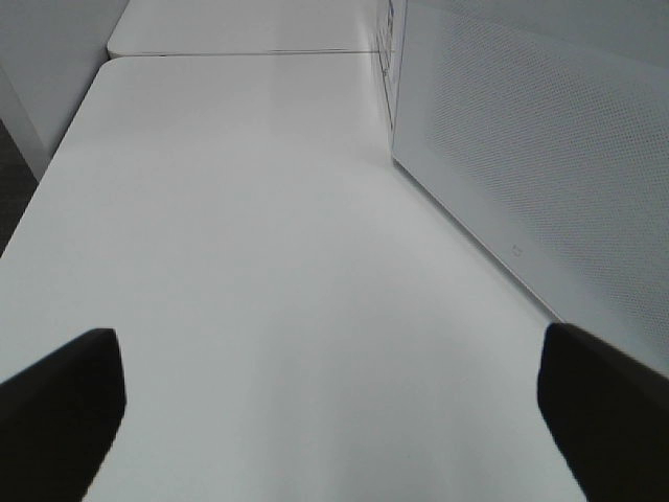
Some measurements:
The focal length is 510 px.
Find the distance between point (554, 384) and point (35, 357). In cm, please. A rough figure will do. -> 38
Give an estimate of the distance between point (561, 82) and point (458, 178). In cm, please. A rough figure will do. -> 14
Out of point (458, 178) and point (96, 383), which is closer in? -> point (96, 383)
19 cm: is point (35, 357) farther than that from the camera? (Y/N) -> Y
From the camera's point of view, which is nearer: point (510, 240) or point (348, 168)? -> point (510, 240)
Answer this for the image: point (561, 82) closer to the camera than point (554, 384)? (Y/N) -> N
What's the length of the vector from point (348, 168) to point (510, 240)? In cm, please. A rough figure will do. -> 18
